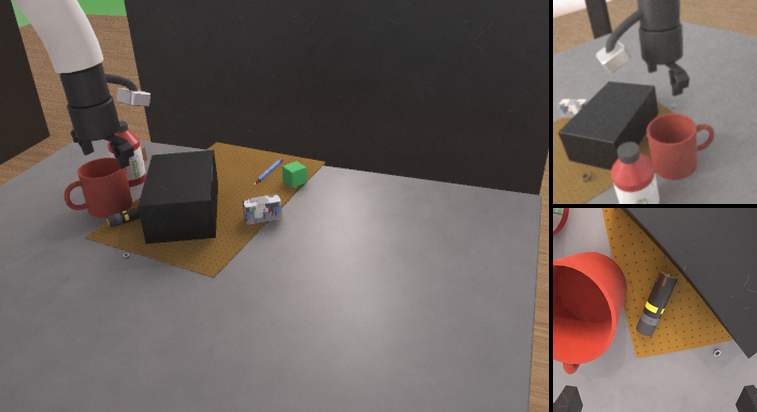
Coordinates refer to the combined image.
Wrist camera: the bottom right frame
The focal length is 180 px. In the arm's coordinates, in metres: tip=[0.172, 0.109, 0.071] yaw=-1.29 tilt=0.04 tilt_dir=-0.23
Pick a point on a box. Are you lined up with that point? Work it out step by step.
Box: at (740, 261)
Spot straight below the gripper: (654, 319)
Error right in the picture ≈ 0.059 m
Error up in the picture ≈ 0.071 m
Picture right, in the arm's axes = (cos(yaw), sin(yaw)) = (cos(-1.29), sin(-1.29)) = (0.277, -0.961)
Picture up, in the arm's axes = (-sin(yaw), cos(yaw)) = (0.961, 0.277)
Move = error right × picture right + error up × picture up = 0.059 × (0.277, -0.961) + 0.071 × (0.961, 0.277) = (0.085, -0.037) m
Goal = tip + move = (0.172, 0.109) + (0.085, -0.037) = (0.257, 0.072) m
Length of the move = √(0.085² + (-0.037)²) = 0.093 m
Lined up (within 0.02 m)? 0.093 ≥ 0.02, so no
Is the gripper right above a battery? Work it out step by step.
Battery: at (656, 303)
Spot straight below the gripper: (654, 319)
Error right in the picture ≈ 0.002 m
Error up in the picture ≈ 0.018 m
Picture right, in the arm's axes = (cos(yaw), sin(yaw)) = (cos(-1.29), sin(-1.29)) = (0.277, -0.961)
Picture up, in the arm's axes = (-sin(yaw), cos(yaw)) = (0.961, 0.277)
Move = error right × picture right + error up × picture up = 0.002 × (0.277, -0.961) + 0.018 × (0.961, 0.277) = (0.018, 0.003) m
Goal = tip + move = (0.172, 0.109) + (0.018, 0.003) = (0.190, 0.112) m
Length of the move = √(0.018² + 0.003²) = 0.018 m
Lined up (within 0.02 m)? 0.018 < 0.02, so yes
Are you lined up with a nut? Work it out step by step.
Nut: at (717, 353)
Spot straight below the gripper: (654, 319)
Error right in the picture ≈ 0.092 m
Error up in the picture ≈ -0.061 m
Picture right, in the arm's axes = (cos(yaw), sin(yaw)) = (cos(-1.29), sin(-1.29)) = (0.277, -0.961)
Picture up, in the arm's axes = (-sin(yaw), cos(yaw)) = (0.961, 0.277)
Move = error right × picture right + error up × picture up = 0.092 × (0.277, -0.961) + (-0.061) × (0.961, 0.277) = (-0.033, -0.105) m
Goal = tip + move = (0.172, 0.109) + (-0.033, -0.105) = (0.139, 0.004) m
Length of the move = √((-0.033)² + (-0.105)²) = 0.110 m
Lined up (within 0.02 m)? 0.110 ≥ 0.02, so no
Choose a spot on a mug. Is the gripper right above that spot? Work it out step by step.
Mug: at (572, 307)
Spot straight below the gripper: (654, 319)
Error right in the picture ≈ -0.096 m
Error up in the picture ≈ 0.007 m
Picture right, in the arm's axes = (cos(yaw), sin(yaw)) = (cos(-1.29), sin(-1.29)) = (0.277, -0.961)
Picture up, in the arm's axes = (-sin(yaw), cos(yaw)) = (0.961, 0.277)
Move = error right × picture right + error up × picture up = -0.096 × (0.277, -0.961) + 0.007 × (0.961, 0.277) = (-0.020, 0.094) m
Goal = tip + move = (0.172, 0.109) + (-0.020, 0.094) = (0.152, 0.203) m
Length of the move = √((-0.020)² + 0.094²) = 0.096 m
Lined up (within 0.02 m)? 0.096 ≥ 0.02, so no
